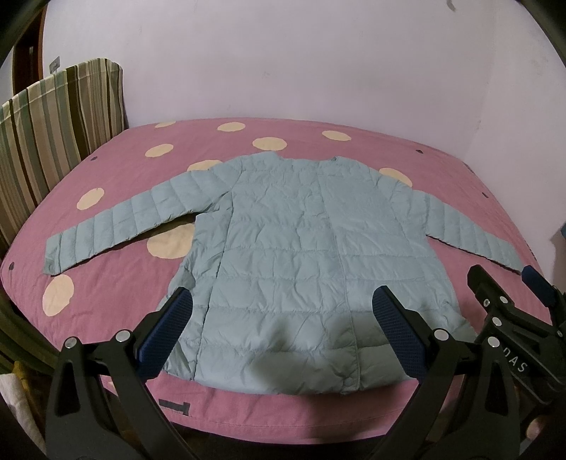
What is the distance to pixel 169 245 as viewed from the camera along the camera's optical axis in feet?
1.117

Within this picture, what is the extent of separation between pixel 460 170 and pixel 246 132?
3.043 ft

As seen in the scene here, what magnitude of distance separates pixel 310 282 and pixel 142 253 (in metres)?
0.284

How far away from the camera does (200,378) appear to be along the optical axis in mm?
179

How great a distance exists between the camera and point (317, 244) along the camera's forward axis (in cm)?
33.6

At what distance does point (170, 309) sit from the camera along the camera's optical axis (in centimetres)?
8.3

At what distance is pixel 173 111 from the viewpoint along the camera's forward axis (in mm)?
843

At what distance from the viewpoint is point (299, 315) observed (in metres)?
0.248

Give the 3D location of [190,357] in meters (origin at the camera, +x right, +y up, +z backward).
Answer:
(-0.104, -0.143, -0.198)

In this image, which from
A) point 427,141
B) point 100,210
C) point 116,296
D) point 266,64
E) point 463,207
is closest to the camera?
point 116,296

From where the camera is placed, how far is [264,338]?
223 millimetres

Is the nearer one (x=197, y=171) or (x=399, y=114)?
(x=197, y=171)

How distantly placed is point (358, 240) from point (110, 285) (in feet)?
1.383

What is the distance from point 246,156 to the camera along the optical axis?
537 millimetres

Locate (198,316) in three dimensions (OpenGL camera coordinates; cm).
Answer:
(-10.4, -10.5, -23.8)

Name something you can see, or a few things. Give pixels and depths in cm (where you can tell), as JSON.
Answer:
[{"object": "light blue quilted jacket", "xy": [294, 241], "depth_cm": 33.7}, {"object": "striped cushion", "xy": [57, 124]}, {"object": "pink cover", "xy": [117, 290], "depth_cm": 26.1}]

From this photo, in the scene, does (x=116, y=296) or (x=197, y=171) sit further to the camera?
(x=197, y=171)

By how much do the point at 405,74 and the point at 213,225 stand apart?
0.953 metres
